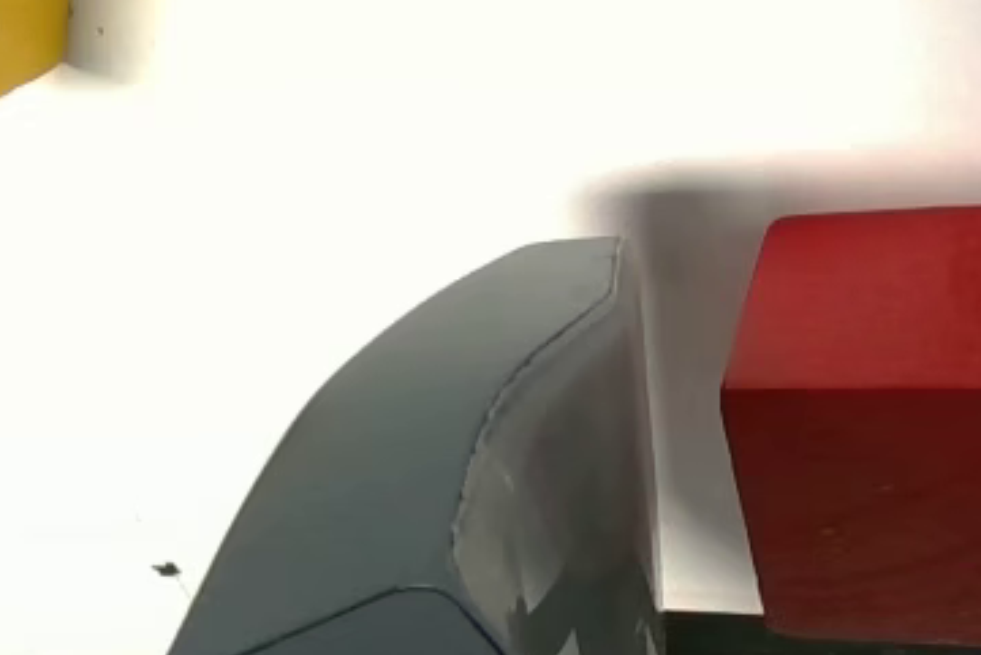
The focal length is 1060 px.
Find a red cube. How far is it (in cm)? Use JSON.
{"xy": [928, 422], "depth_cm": 11.4}
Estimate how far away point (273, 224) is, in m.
0.17
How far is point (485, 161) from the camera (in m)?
0.16
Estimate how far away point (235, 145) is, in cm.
16.6
